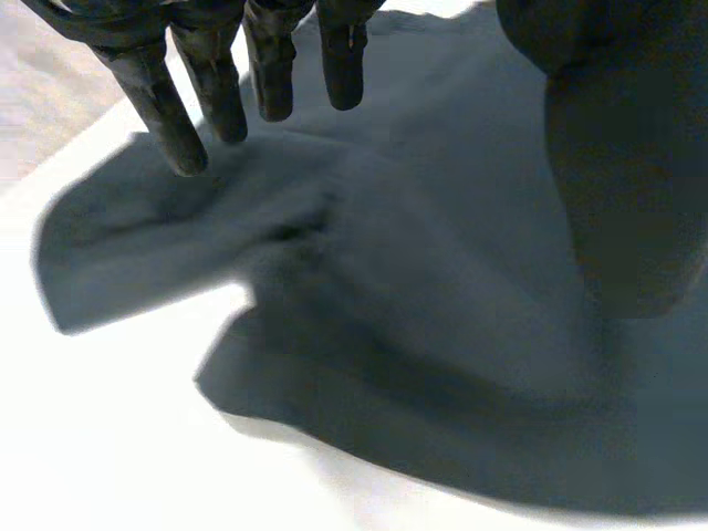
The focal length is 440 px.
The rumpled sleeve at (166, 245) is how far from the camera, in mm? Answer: 350
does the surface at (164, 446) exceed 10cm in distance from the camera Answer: yes
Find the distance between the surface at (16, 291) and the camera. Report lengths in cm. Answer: 42.2
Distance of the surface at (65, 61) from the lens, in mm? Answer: 630
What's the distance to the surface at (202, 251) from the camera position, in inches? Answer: 13.0
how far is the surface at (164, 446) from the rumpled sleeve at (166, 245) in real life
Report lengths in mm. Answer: 166
